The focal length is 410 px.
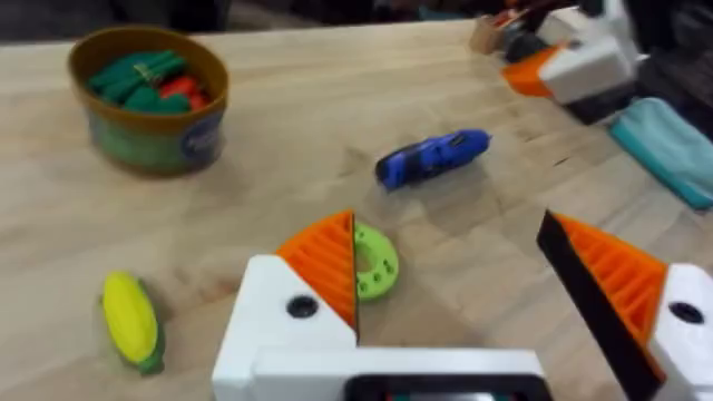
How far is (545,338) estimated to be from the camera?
45.4cm

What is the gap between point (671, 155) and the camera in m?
0.750

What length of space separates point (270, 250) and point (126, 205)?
0.144m

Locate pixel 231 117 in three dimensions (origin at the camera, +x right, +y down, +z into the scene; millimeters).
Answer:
(-154, -110, 511)

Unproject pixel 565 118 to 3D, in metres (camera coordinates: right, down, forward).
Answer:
(0.418, -0.169, 0.799)

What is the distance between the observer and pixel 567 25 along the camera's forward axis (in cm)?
83.2

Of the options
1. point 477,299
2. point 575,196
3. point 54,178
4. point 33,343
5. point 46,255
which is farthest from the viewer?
point 575,196

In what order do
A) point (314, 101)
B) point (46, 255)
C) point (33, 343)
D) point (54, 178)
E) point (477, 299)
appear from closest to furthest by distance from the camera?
point (33, 343) < point (46, 255) < point (54, 178) < point (477, 299) < point (314, 101)

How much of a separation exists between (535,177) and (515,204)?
3.45 inches

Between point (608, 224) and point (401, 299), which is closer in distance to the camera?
point (401, 299)

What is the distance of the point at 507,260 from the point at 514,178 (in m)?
0.165

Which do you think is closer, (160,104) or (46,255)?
(46,255)

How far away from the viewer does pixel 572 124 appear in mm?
794

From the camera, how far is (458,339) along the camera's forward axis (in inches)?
16.47

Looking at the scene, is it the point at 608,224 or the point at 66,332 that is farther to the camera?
the point at 608,224

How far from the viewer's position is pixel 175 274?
36.6cm

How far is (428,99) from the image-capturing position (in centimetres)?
68.5

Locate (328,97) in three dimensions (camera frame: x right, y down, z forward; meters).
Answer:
(-0.038, -0.159, 0.602)

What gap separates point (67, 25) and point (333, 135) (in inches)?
67.52

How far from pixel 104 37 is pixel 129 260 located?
215mm

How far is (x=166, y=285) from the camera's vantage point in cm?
35.8

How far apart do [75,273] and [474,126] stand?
1.906 ft

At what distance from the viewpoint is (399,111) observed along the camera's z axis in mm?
636
